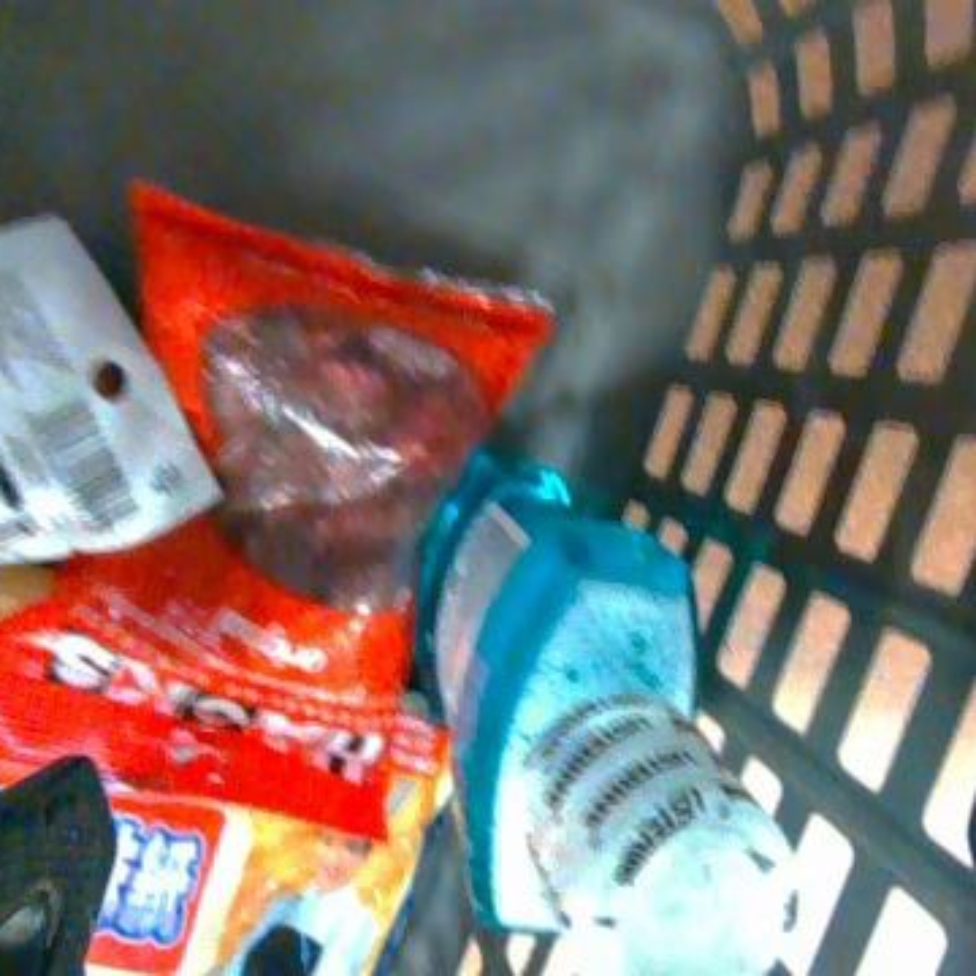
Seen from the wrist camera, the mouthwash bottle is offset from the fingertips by 1 centimetre right.
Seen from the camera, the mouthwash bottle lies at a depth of 11 centimetres.
